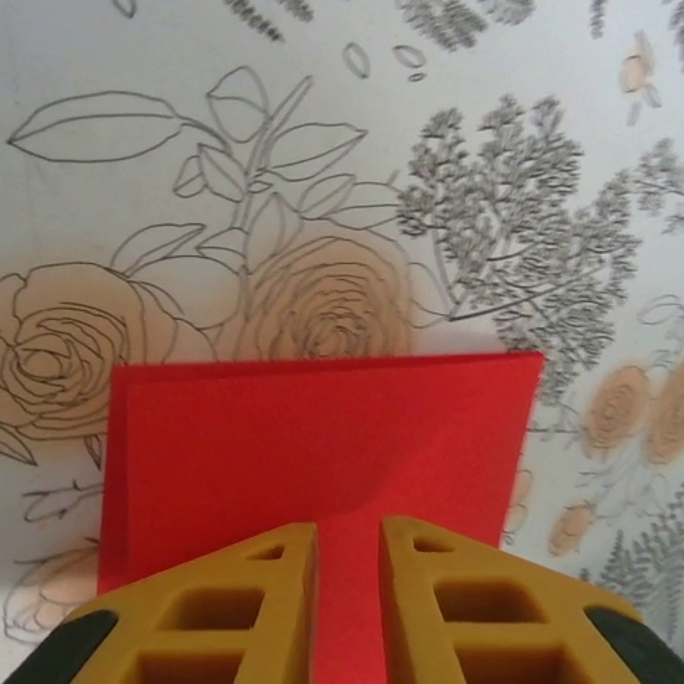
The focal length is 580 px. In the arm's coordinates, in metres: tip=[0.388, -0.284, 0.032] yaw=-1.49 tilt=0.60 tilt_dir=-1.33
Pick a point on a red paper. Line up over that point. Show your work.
Red paper: pixel (228, 452)
Going straight down, the gripper lands at: (317, 515)
Gap right in the picture ≈ -0.015 m
Gap up in the picture ≈ 0.017 m
Picture right, in the arm's axes = (cos(yaw), sin(yaw)) = (cos(-1.49), sin(-1.49)) = (0.081, -0.997)
Picture up, in the arm's axes = (-sin(yaw), cos(yaw)) = (0.997, 0.081)
Move = gap right · picture right + gap up · picture up = -0.015 · (0.081, -0.997) + 0.017 · (0.997, 0.081) = (0.016, 0.016) m
Goal = tip + move = (0.388, -0.284) + (0.016, 0.016) = (0.404, -0.268) m
Length of the move = √(0.016² + 0.016²) = 0.023 m
Lined up to begin with (within 0.02 m)? 0.023 ≥ 0.02, so no
